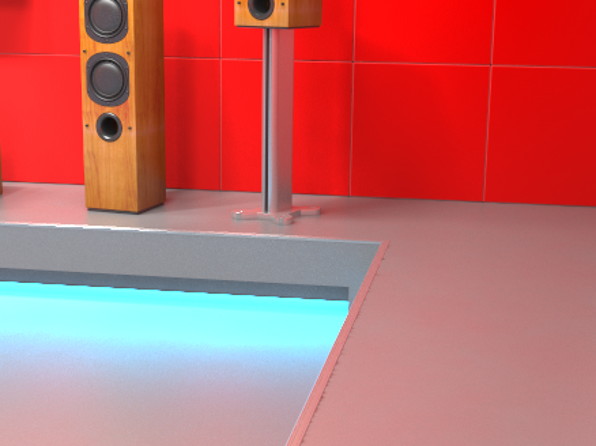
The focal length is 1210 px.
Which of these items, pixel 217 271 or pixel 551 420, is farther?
pixel 217 271

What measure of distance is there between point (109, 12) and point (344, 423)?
2235 millimetres

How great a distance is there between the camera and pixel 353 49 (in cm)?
448

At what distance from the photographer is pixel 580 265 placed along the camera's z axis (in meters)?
3.51

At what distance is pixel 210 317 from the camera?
151 inches

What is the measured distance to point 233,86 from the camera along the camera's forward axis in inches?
180

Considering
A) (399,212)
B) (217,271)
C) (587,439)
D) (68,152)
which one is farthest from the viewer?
(68,152)

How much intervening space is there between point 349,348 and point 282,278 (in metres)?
1.20

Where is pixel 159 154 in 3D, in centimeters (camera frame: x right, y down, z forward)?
(-49, -24, 429)

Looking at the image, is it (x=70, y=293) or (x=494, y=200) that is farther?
(x=494, y=200)

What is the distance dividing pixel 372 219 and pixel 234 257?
21.5 inches

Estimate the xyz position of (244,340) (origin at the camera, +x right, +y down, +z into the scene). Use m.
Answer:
(-0.16, 0.35, 3.58)

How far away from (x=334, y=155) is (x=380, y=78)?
33 centimetres

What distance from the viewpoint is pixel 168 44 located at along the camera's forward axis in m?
4.59

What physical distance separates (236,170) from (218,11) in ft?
1.95

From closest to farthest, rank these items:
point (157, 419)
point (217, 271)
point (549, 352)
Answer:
point (549, 352)
point (157, 419)
point (217, 271)

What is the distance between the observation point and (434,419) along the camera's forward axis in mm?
2248

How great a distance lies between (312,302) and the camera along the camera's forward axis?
4022 mm

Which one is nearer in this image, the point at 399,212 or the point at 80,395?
the point at 80,395

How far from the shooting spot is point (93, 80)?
13.5ft

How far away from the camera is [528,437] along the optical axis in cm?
217

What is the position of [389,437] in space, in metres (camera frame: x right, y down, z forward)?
(0.17, 0.39, 2.16)

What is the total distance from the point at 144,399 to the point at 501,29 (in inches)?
81.5
